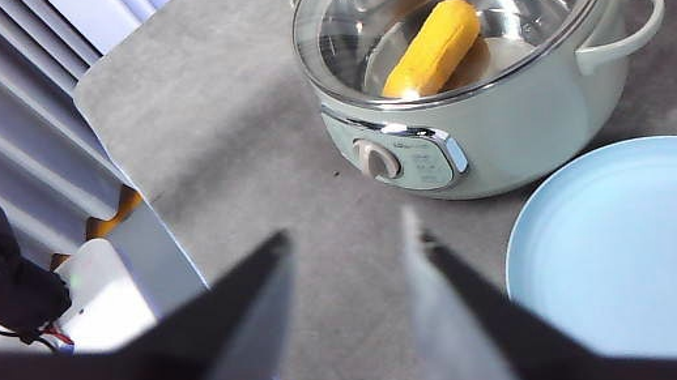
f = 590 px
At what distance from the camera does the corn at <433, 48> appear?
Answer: 47.2 cm.
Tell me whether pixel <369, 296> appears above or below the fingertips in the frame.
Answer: Below.
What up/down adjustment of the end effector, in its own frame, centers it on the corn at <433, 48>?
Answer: Down: 4.1 cm.
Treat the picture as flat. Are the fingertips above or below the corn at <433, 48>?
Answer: Below.
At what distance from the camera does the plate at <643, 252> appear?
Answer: 38.9 cm.
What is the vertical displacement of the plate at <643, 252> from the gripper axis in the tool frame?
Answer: Down: 14.6 cm.
